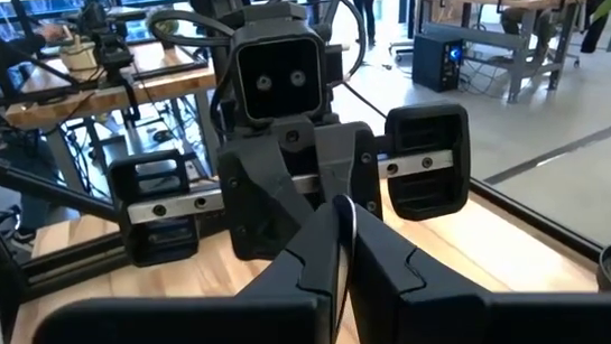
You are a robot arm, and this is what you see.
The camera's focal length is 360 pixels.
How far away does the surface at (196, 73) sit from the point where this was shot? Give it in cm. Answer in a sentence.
It's 153.3 cm away.
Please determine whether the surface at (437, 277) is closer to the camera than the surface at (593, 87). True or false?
True.
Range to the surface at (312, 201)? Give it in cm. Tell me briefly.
Approximately 18.8 cm.
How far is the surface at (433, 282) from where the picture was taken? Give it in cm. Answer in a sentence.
I'd estimate 6.3 cm.
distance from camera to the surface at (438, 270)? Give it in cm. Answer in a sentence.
It's 6.7 cm away.
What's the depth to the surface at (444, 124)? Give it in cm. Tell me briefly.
Looks like 19.5 cm.
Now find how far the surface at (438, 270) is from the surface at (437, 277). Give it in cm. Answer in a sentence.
My estimate is 0.3 cm.
